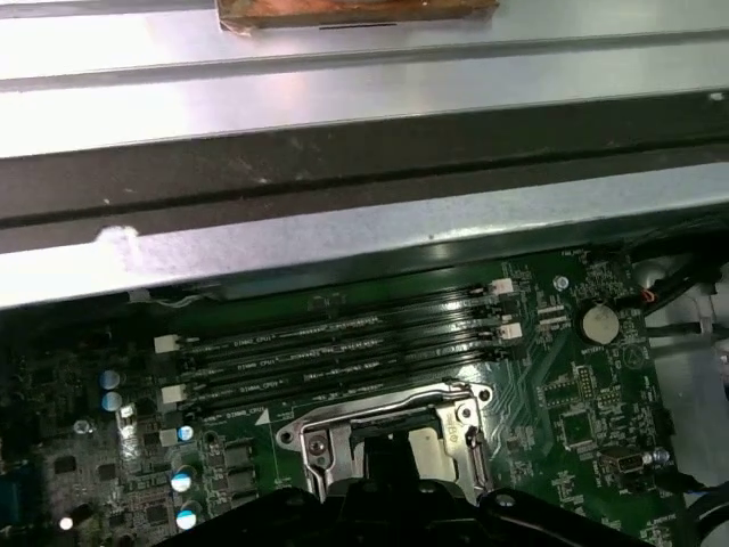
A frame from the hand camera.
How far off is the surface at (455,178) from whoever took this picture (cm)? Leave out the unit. 6.6
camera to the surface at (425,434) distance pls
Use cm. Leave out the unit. 20.2
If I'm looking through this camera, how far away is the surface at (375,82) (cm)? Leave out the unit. 24.9
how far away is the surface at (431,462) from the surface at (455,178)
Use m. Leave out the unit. 0.168
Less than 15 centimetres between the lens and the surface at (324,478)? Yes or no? no
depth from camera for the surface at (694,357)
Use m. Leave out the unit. 0.253
